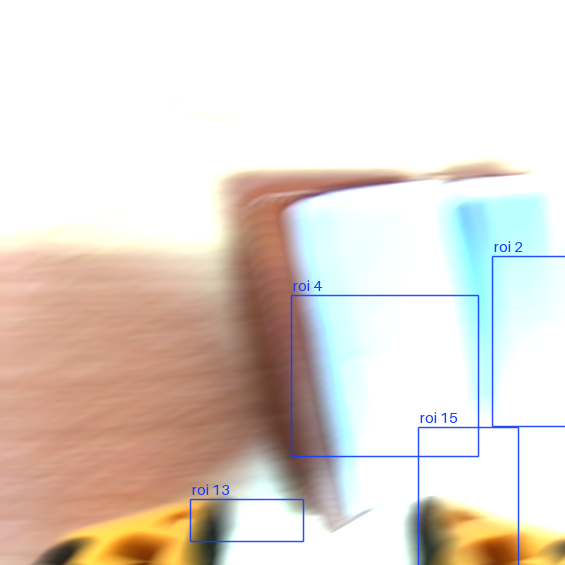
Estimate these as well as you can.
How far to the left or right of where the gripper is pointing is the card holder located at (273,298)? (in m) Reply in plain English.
It comes to 0.011 m left.
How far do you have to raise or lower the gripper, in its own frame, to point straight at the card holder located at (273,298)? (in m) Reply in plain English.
Around 0.038 m up, I think.
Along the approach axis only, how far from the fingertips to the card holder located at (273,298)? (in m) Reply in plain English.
Around 0.038 m forward.
